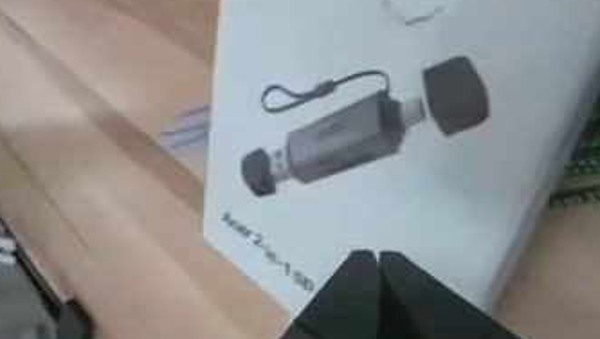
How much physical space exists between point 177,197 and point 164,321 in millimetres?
62

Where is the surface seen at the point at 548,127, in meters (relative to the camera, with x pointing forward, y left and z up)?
(0.097, -0.042, 0.007)

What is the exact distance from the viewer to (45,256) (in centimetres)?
35.6

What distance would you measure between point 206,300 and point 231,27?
0.420ft

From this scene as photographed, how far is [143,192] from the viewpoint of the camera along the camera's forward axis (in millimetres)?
259

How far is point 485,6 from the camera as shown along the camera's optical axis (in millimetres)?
99

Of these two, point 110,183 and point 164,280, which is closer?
point 164,280

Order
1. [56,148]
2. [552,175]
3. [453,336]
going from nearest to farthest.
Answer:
[453,336], [552,175], [56,148]

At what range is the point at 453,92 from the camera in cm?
10.7

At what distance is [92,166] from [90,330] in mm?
94

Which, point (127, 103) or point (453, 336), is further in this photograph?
point (127, 103)

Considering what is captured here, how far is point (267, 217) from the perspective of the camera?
155 mm

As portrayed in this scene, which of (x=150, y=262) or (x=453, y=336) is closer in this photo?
(x=453, y=336)

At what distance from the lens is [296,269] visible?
0.503ft

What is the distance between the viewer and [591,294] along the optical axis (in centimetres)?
12.5

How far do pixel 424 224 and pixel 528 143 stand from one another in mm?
29

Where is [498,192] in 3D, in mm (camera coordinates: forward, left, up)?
(107, -37, -4)

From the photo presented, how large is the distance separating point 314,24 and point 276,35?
1.2 cm

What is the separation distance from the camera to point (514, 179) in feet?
0.342

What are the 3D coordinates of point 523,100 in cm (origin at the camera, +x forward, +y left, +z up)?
(9.9, -3.8, 1.2)

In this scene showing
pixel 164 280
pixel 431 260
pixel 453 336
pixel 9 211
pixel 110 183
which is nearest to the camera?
pixel 453 336

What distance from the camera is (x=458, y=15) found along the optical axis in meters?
0.103

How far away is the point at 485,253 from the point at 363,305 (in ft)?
0.141
